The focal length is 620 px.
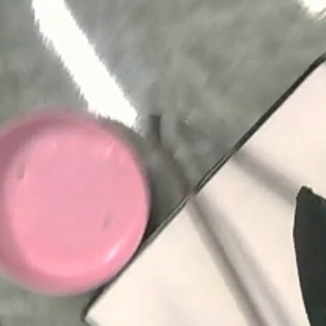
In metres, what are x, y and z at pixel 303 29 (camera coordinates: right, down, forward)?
(0.082, -0.079, 0.364)

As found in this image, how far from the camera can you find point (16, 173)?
39.8 cm

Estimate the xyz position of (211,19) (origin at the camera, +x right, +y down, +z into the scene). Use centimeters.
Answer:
(3.0, -8.8, 37.7)

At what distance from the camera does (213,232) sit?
36.8 centimetres

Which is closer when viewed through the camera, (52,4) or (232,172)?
(232,172)

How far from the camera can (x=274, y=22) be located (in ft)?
1.207

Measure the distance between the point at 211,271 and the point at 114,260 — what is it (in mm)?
61

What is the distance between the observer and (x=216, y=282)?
36.9 cm

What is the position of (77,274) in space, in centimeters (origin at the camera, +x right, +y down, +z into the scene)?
(-5.4, 7.1, 39.5)

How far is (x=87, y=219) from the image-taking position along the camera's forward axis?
0.398 m

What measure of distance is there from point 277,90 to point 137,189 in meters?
0.103

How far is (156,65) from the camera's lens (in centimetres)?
38.8

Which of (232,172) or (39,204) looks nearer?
(232,172)

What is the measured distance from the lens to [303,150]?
1.151ft

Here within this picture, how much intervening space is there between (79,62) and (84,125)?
5.0 cm

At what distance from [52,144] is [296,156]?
0.495 ft

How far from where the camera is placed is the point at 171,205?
1.281 ft

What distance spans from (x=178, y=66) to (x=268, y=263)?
13.0 centimetres

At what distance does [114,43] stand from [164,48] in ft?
0.110

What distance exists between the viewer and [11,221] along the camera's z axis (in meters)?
0.402
